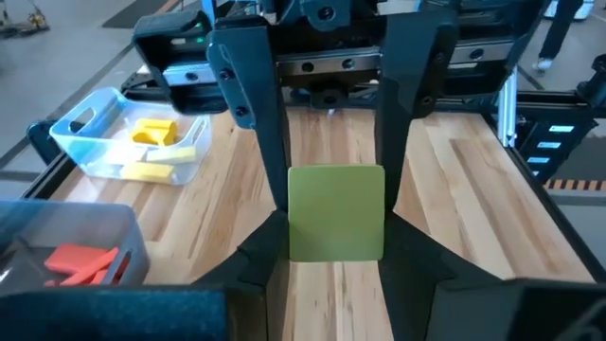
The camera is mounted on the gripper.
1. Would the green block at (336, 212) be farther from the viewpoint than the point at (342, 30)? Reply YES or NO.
NO
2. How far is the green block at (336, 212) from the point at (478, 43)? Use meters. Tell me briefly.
Somewhere around 0.109 m.
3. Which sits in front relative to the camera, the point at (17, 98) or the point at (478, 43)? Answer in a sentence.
Pretty sure it's the point at (478, 43).
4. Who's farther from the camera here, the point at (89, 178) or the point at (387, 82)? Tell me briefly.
the point at (89, 178)
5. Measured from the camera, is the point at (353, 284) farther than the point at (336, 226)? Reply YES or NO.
YES
